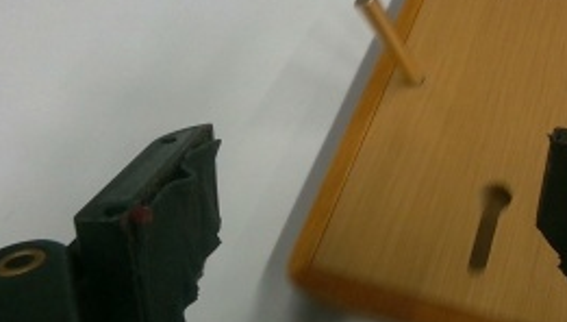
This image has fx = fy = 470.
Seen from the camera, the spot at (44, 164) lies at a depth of 7.1 inches.
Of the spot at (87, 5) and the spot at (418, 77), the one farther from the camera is the spot at (87, 5).
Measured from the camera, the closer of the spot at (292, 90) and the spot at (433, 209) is the spot at (433, 209).
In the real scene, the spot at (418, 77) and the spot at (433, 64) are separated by 0.4 inches, point to point.
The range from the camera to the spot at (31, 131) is 7.3 inches.
